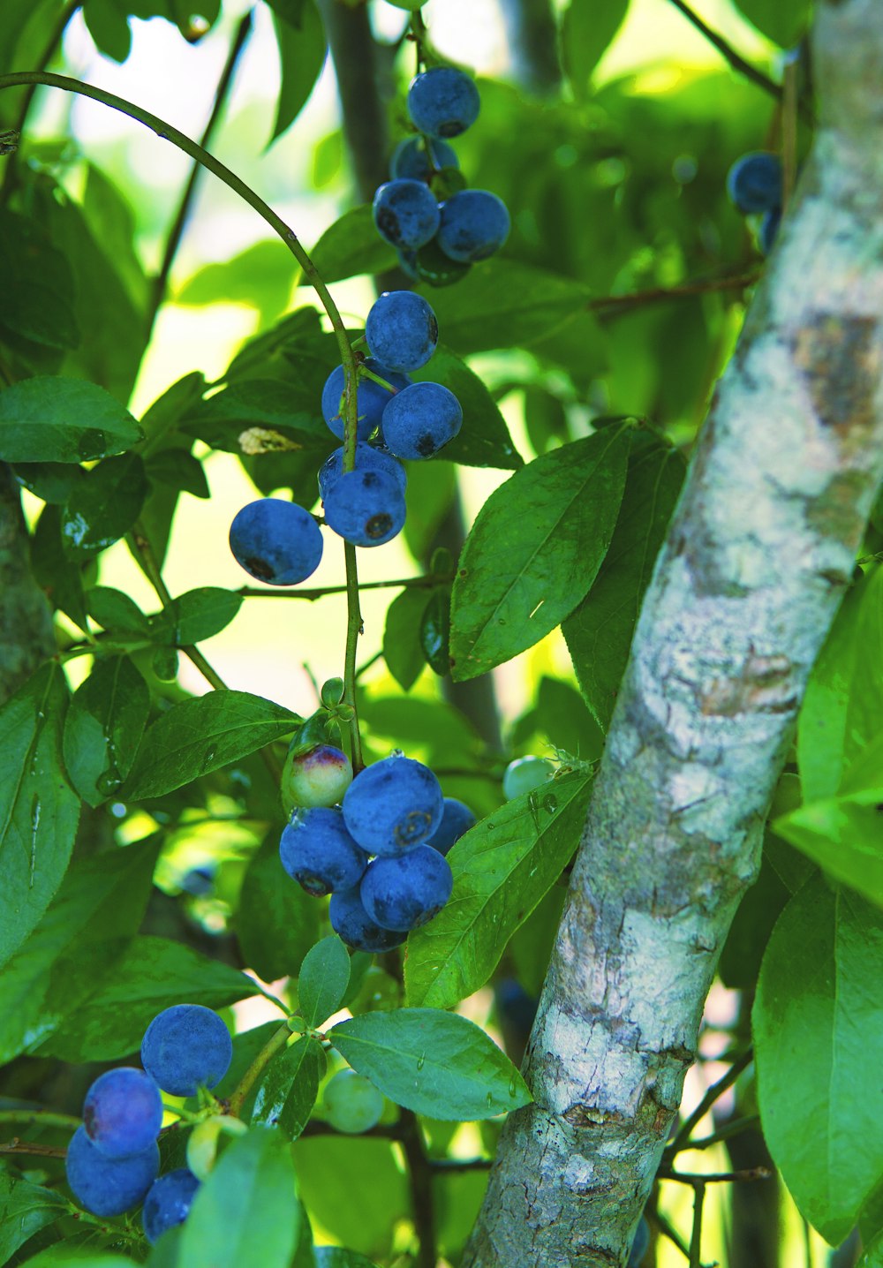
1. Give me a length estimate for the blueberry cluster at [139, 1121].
About 1.3 inches
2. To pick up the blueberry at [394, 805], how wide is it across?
About 0.6 inches
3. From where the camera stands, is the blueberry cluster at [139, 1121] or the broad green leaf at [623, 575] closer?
The blueberry cluster
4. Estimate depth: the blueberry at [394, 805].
About 9.8 inches
